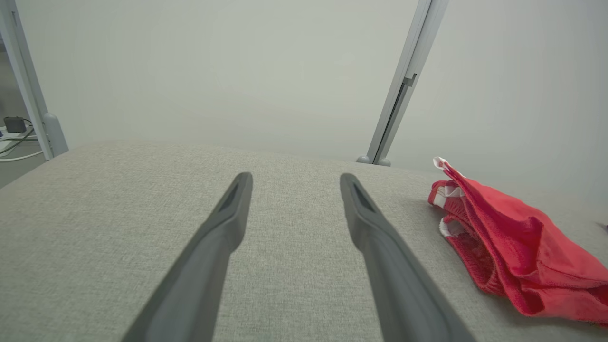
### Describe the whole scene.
Two grey gripper fingers reach over a grey, fabric-like surface with pale panels and metal posts behind it. A bunched-up red cloth item with white edges lies on the right, and some cables are visible at the far left.

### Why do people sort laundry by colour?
To keep dyes from staining other clothes.

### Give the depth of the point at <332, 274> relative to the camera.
Approx. 207 mm

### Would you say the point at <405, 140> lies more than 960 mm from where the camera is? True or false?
False

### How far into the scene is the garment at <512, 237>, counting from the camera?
Approx. 201 mm

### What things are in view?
A crumpled red cloth item with white trim, two grey gripper fingers, a grey textured surface, pale panels, metal posts and some cables.

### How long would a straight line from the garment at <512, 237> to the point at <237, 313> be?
Approx. 243 mm

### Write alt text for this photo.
A robot gripper's view of a grey surface with a crumpled red cloth item on the right.

